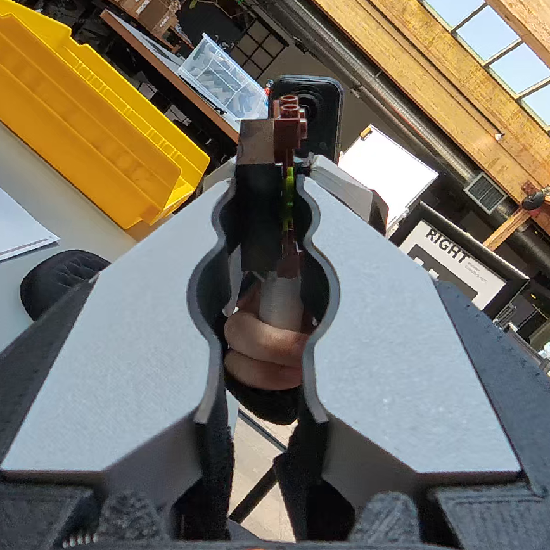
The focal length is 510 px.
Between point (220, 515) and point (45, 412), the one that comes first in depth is point (45, 412).
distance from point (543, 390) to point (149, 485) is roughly 5.7 centimeters
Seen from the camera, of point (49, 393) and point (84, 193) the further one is point (84, 193).
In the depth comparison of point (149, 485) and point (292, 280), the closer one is point (149, 485).
